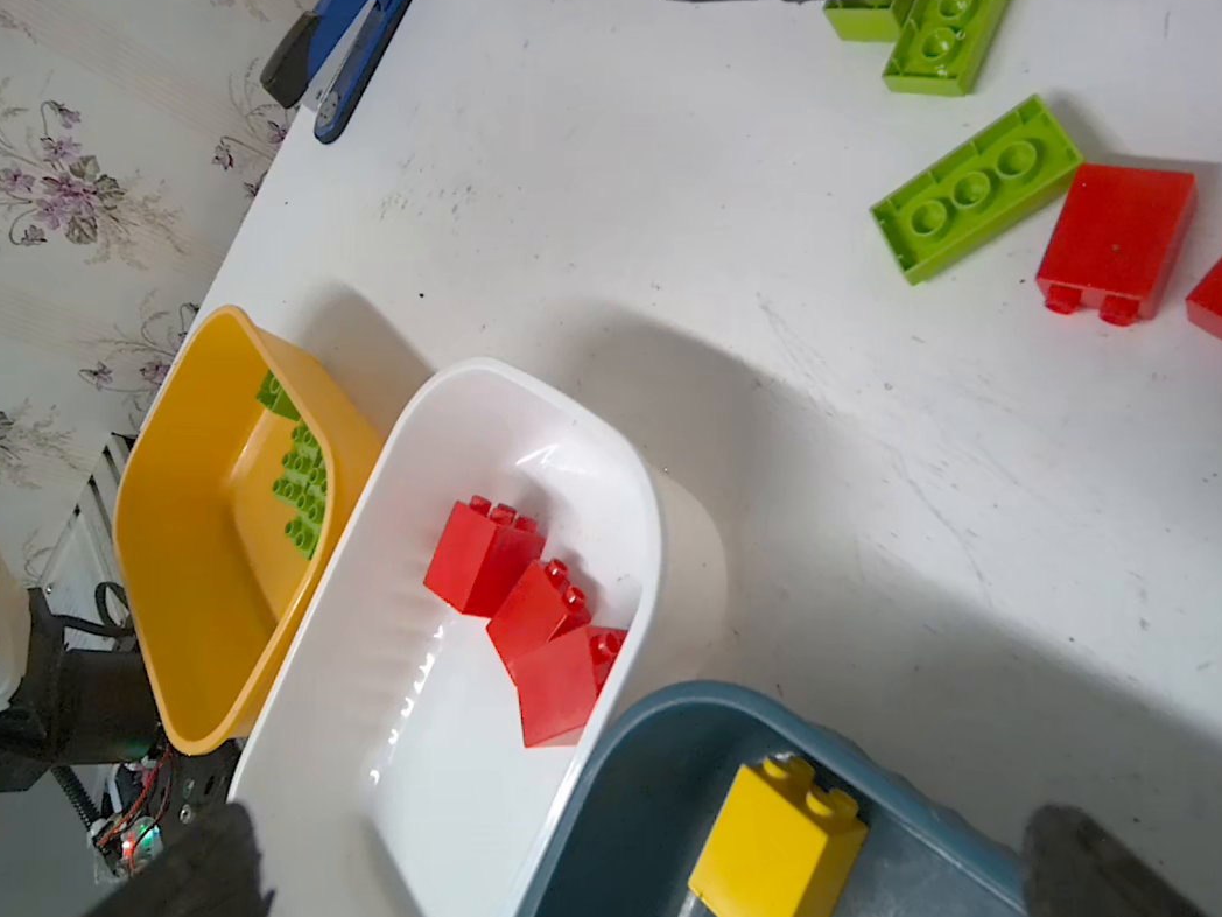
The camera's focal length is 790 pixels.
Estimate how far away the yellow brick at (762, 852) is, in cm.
22.1
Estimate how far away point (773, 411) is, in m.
0.307
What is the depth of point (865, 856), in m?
0.239
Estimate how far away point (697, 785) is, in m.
0.265
